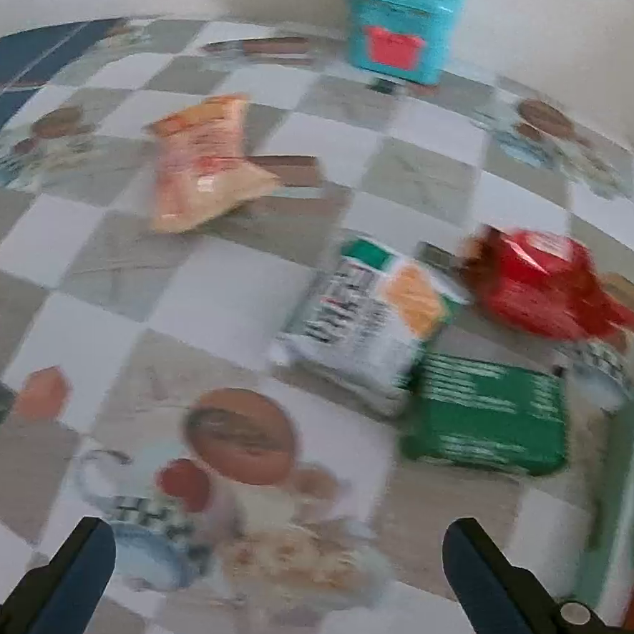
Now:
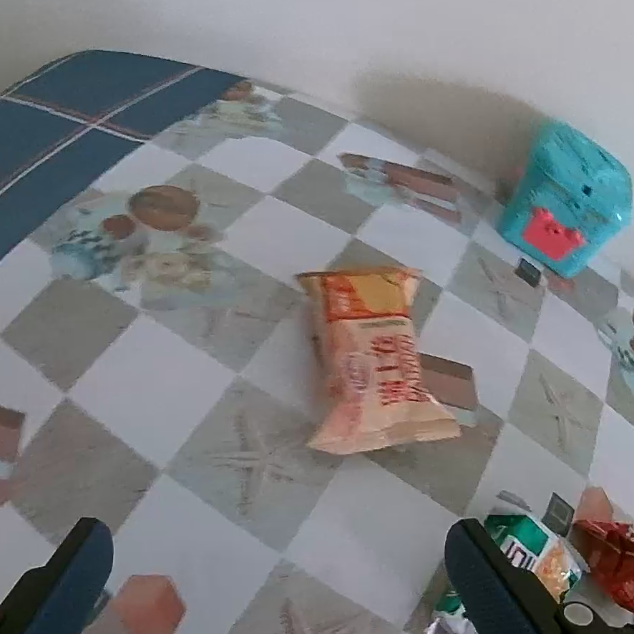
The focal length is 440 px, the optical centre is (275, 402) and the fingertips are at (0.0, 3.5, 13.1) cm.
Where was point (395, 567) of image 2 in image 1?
[249, 317]
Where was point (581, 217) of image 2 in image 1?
[406, 19]
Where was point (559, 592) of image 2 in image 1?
[435, 321]
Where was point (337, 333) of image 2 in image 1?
[167, 146]
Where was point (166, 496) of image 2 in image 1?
[56, 307]
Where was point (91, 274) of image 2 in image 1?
[4, 183]
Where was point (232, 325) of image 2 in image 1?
[105, 179]
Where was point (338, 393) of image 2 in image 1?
[166, 182]
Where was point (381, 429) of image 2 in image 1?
[209, 201]
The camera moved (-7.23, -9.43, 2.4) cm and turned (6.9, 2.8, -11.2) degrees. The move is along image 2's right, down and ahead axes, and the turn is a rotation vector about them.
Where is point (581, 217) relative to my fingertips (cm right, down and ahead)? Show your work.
In image 1: (406, 19)
Lens distortion: too large to triangulate
Depth by eye: about 21.6 cm
Right of the camera: about 19.8 cm
Down from the camera: about -12.1 cm
From the fingertips = (right, down, depth) - fingertips = (19.8, -12.1, 21.6) - (0.0, 3.5, 13.1) = (19.8, -15.6, 8.5) cm
Between the fingers? no
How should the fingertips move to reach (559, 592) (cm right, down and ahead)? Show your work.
In image 1: (435, 321)
Lens distortion: too large to triangulate
Depth by eye: about 16.4 cm
Right of the camera: about 13.6 cm
Down from the camera: about 9.1 cm
From the fingertips = (right, down, depth) - fingertips = (13.6, 9.1, 16.4) - (0.0, 3.5, 13.1) = (13.6, 5.6, 3.3) cm
Between the fingers? no
